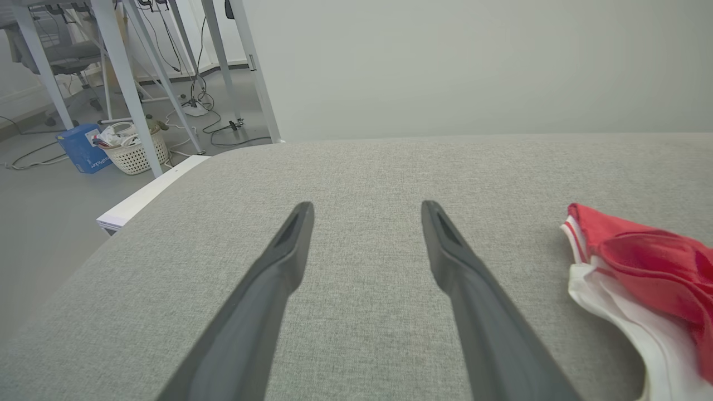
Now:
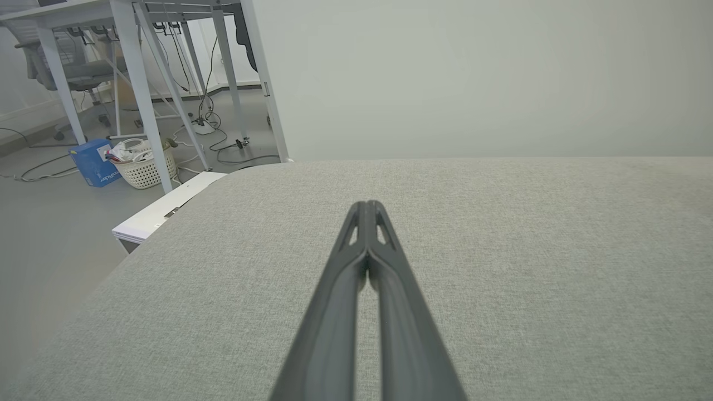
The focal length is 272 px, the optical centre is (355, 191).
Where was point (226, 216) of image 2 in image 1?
[201, 206]
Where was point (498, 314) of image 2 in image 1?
hidden
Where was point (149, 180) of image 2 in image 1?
[140, 165]
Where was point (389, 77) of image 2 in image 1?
[387, 46]
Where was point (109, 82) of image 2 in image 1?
[98, 63]
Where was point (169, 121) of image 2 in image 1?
[161, 103]
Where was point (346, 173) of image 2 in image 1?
[339, 154]
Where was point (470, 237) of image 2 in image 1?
[484, 230]
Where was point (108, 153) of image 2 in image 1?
[95, 139]
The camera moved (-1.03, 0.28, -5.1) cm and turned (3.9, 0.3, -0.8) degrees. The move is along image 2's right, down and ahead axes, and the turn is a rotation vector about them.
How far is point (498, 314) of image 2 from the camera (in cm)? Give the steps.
Same point in image 1: hidden, so can't triangulate
Depth ≈ 21.2 cm
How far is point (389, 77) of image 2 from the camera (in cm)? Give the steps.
Same point in image 1: (387, 46)
Lens distortion: small
With the camera's turn undone = (387, 46) rotated by (-3.9, -0.3, 0.8) degrees = (386, 69)
Disparity in y = 69 - 77 = -8 px, too small to triangulate
Depth ≈ 62.4 cm
